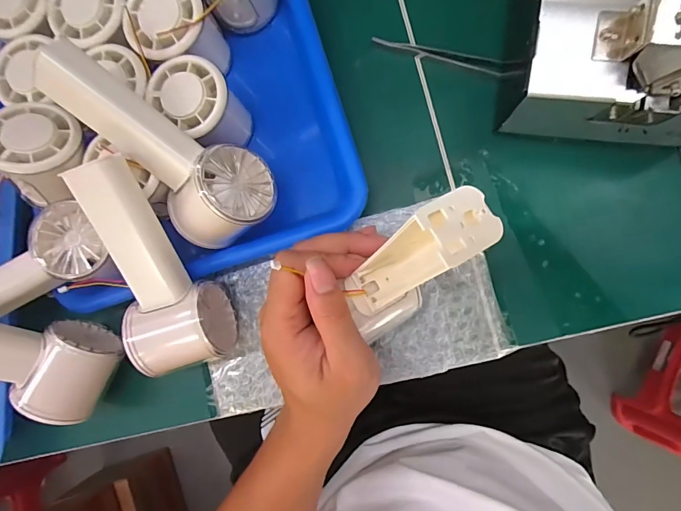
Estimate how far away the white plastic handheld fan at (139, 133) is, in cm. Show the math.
Edge pixels: (34, 67), (271, 212)
Actual span ≈ 17.7 cm
Span in the image = sqrt((271 - 34)^2 + (212 - 67)^2) = 278 px
Focal length ≈ 410 px
Distance = focal length * actual span / span in the image = 410 * 17.7 / 278 = 26.1 cm
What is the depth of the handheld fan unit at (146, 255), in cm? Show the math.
Edge pixels: (115, 155), (191, 365)
Actual span ≈ 15.0 cm
Span in the image = sqrt((191 - 115)^2 + (365 - 155)^2) = 223 px
Distance = focal length * actual span / span in the image = 410 * 15.0 / 223 = 27.6 cm
